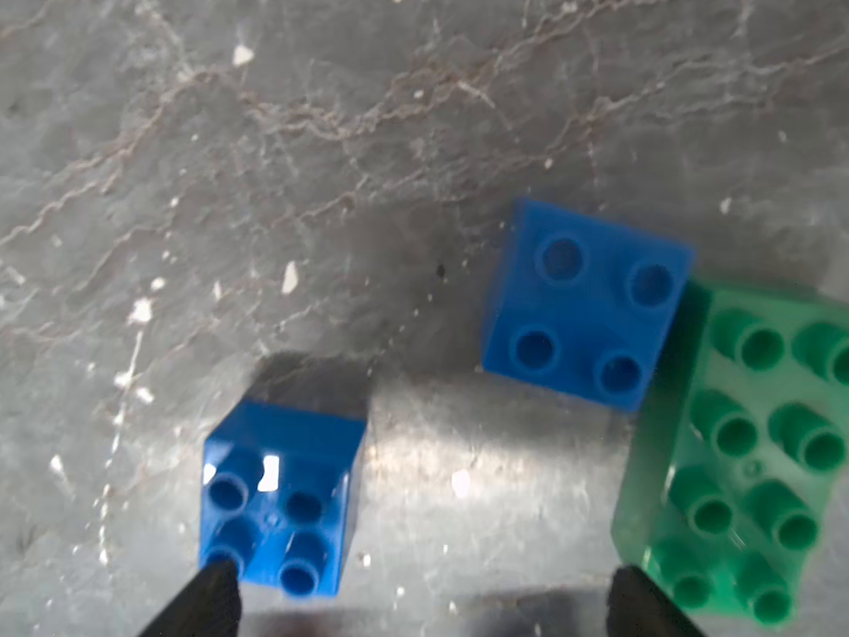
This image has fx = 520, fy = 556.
Prompt: I'd like the distance from the camera to the loose blue square brick at (279, 495).
(a) 108 mm
(b) 209 mm
(c) 29 mm
(d) 56 mm
Response: a

Prompt: What's the range from the camera to the long translucent green brick at (750, 455)?
(a) 53 mm
(b) 101 mm
Response: b

Prompt: How wide do my fingers need to spread to hold the loose blue square brick at (279, 495)?
(a) 31 mm
(b) 16 mm
(c) 58 mm
(d) 110 mm
Response: a

